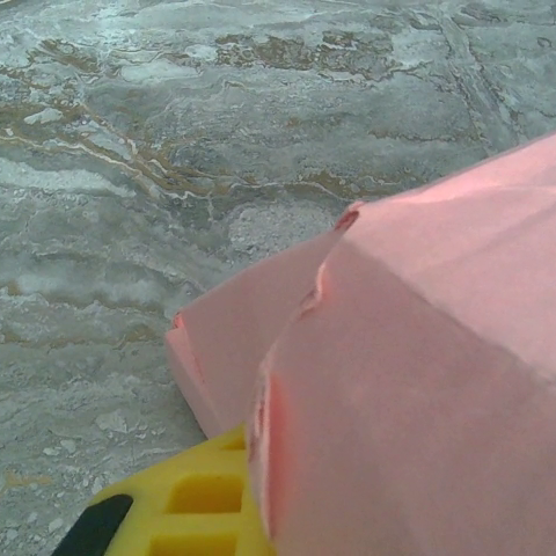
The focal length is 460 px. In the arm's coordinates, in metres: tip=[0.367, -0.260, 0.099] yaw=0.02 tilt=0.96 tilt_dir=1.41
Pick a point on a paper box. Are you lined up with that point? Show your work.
Paper box: at (446, 382)
Spot straight below the gripper: (272, 449)
Gap right in the image ≈ 0.006 m
Gap up in the image ≈ 0.000 m
Image right, in the arm's axes = (cos(yaw), sin(yaw)) = (cos(0.02), sin(0.02)) = (1.000, 0.020)
Image up, in the arm's axes = (-sin(yaw), cos(yaw)) = (-0.020, 1.000)
Move = gap right × image right + gap up × image up = 0.006 × (1.000, 0.020) + 0.000 × (-0.020, 1.000) = (0.006, 0.000) m
Goal = tip + move = (0.367, -0.260) + (0.006, 0.000) = (0.373, -0.260) m
Distance to move = √(0.006² + 0.000²) = 0.006 m
Lined up (within 0.02 m)? 0.006 < 0.02, so yes
